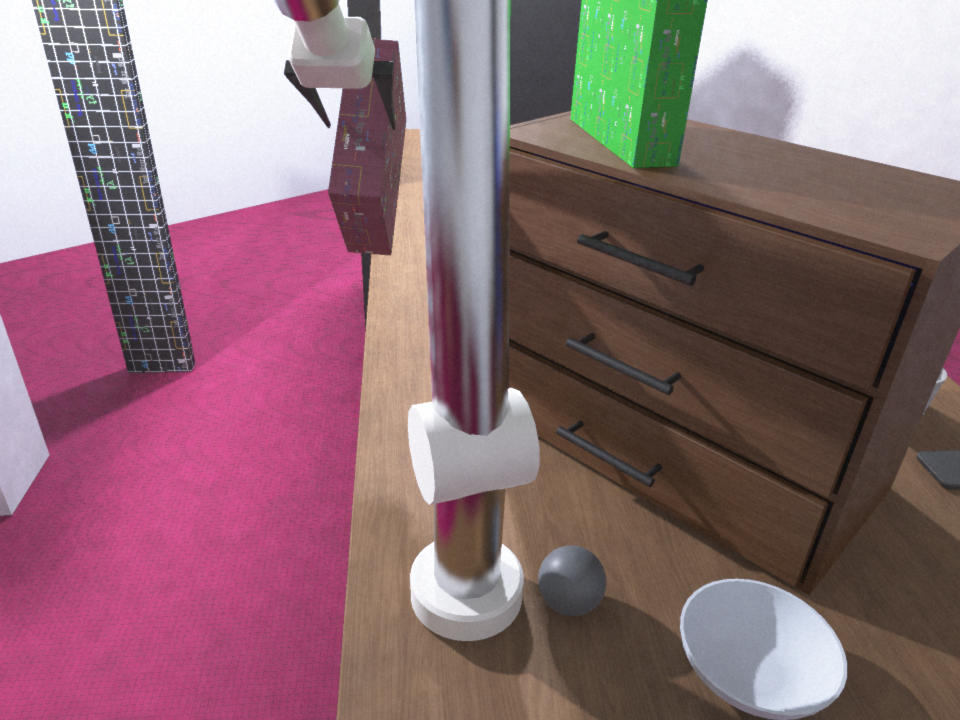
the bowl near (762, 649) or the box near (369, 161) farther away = the box
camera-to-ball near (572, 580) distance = 2.3 feet
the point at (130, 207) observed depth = 6.4 feet
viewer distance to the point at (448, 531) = 2.2 feet
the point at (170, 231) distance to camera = 10.3 feet
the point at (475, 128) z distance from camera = 1.7 feet
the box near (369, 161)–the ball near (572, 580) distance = 1.7 feet
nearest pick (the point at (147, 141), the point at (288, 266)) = the point at (147, 141)
